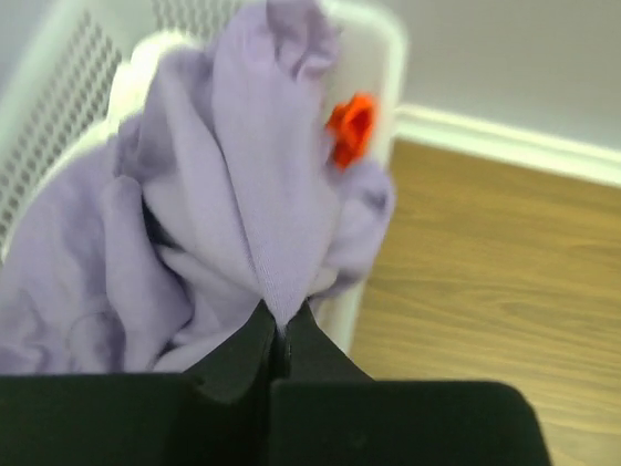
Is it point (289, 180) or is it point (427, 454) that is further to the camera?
point (289, 180)

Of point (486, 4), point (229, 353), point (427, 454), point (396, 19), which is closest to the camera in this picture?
point (427, 454)

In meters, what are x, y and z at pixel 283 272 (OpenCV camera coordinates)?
(-0.008, 0.012, 0.128)

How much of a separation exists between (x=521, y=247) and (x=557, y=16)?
0.612 ft

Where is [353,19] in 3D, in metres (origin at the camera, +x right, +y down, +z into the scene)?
(0.033, -0.163, 0.334)

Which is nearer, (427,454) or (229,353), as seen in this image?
(427,454)

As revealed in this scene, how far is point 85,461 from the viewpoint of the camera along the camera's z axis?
0.097ft

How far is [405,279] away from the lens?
378mm

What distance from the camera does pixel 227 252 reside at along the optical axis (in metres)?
0.14

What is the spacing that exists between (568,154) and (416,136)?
14.8 centimetres

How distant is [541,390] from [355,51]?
0.32 metres

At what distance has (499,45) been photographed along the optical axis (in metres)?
0.34

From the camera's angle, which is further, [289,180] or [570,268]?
[570,268]

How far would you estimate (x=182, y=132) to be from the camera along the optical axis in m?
0.15

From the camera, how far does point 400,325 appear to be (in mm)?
365

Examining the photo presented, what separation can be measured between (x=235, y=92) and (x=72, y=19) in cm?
26.1

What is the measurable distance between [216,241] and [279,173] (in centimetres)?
3.0

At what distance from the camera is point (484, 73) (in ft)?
1.22

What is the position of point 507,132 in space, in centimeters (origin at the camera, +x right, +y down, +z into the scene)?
(19.2, -9.8, 42.6)

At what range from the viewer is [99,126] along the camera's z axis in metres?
0.36

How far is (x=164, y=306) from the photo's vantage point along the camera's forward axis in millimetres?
170

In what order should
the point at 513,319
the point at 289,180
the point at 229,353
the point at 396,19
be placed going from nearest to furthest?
the point at 229,353
the point at 289,180
the point at 396,19
the point at 513,319

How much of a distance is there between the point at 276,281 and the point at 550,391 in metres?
0.33
